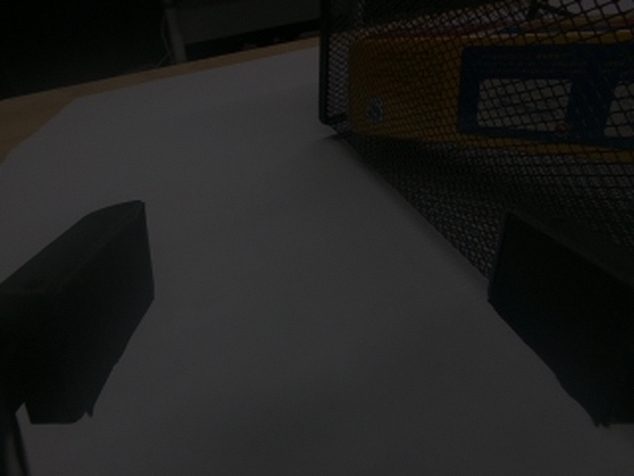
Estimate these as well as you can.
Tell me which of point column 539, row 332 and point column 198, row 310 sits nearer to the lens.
Point column 539, row 332.
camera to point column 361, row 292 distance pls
8.1in.
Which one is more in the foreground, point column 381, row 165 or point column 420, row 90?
Point column 420, row 90.
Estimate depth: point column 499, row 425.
6.3in.
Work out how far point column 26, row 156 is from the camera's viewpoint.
11.5in.
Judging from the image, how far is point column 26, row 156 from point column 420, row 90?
10.5in.
